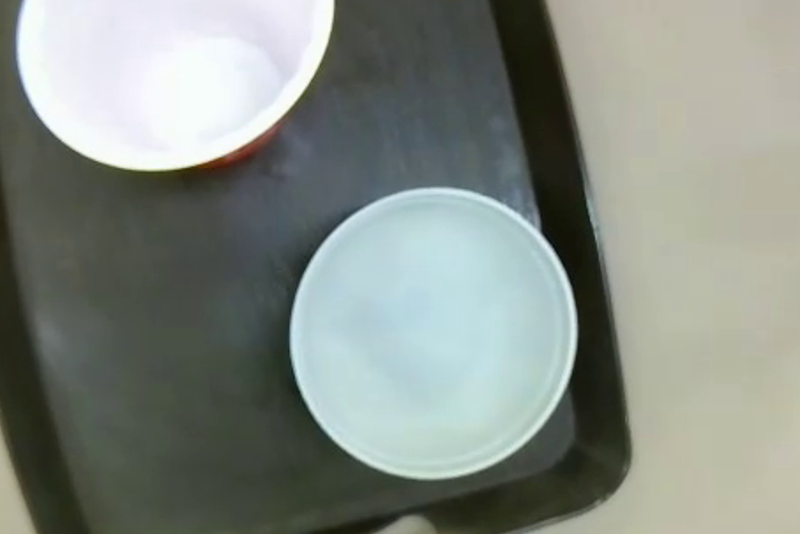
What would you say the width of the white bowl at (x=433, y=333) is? Roughly 11.3 centimetres.
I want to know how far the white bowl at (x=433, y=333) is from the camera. Roughly 27.8 centimetres.
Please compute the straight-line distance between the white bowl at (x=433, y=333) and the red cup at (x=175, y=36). Roughly 17.1 centimetres.
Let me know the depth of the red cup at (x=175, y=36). Roughly 24.0 centimetres.
